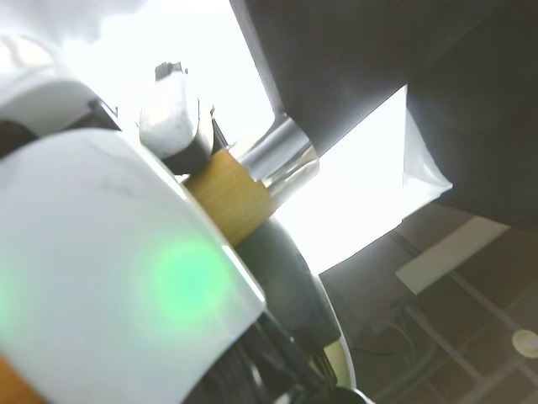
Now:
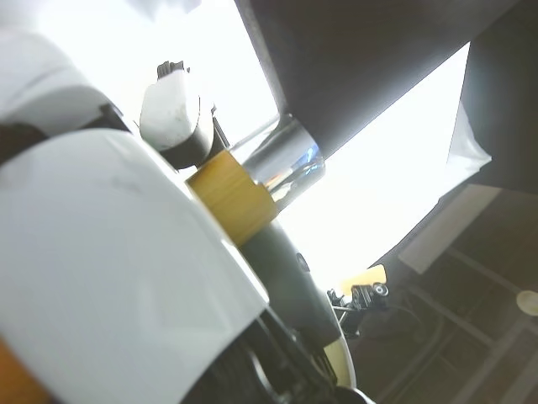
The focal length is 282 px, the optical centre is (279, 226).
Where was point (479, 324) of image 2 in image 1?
[471, 356]
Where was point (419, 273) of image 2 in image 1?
[414, 292]
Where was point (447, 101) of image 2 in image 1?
[390, 125]
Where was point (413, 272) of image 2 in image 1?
[409, 291]
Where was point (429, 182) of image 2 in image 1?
[384, 201]
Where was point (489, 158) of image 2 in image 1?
[450, 185]
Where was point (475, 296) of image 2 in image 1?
[472, 327]
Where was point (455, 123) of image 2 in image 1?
[407, 147]
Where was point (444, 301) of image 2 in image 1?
[438, 327]
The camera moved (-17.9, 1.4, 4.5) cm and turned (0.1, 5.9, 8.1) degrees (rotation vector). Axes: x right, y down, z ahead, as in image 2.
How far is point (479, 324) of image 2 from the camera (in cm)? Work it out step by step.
In image 1: (471, 356)
Lens distortion: too large to triangulate
Depth by eye ≈ 178.0 cm
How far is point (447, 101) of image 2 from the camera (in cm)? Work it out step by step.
In image 1: (390, 125)
Lens distortion: too large to triangulate
Depth by eye ≈ 49.6 cm
